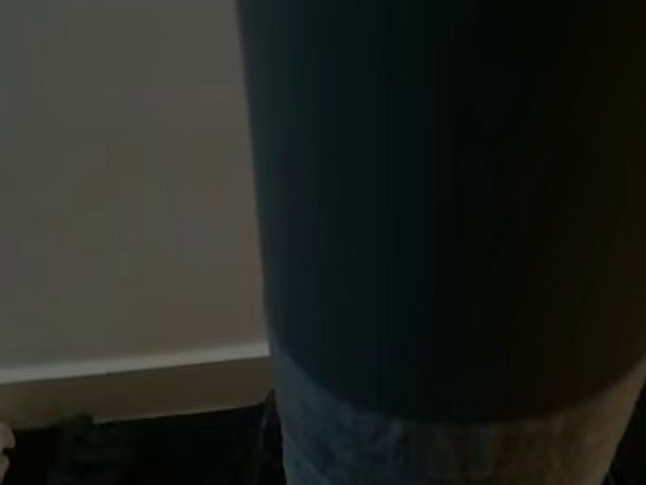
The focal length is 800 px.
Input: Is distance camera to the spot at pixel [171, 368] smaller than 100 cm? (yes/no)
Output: Yes
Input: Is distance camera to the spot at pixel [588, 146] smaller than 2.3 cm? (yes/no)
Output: No
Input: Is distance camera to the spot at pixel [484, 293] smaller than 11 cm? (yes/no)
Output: Yes
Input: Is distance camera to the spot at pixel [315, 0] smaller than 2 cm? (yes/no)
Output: No
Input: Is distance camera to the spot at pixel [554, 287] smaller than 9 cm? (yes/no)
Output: Yes
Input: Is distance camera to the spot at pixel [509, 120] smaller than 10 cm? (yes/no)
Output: Yes
